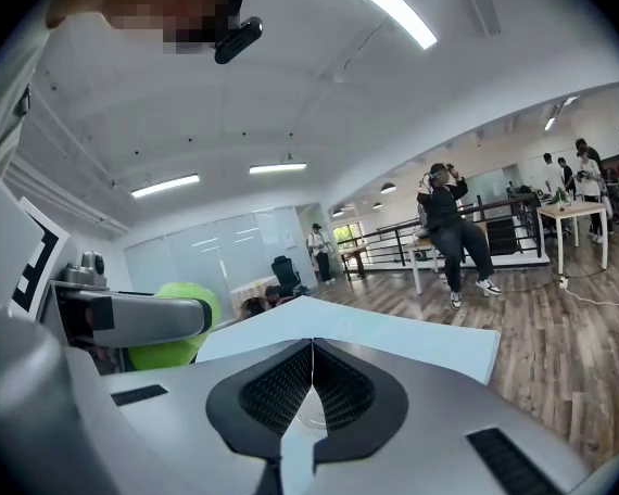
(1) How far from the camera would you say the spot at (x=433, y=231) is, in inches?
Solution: 60.7
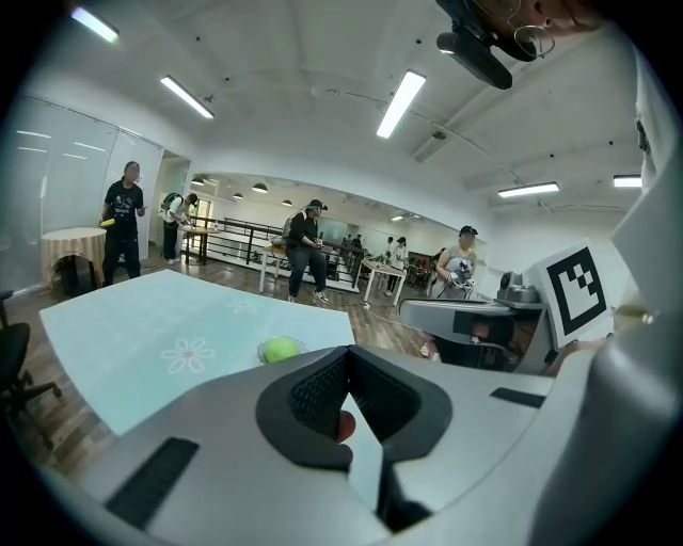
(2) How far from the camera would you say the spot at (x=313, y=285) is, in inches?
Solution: 129.8
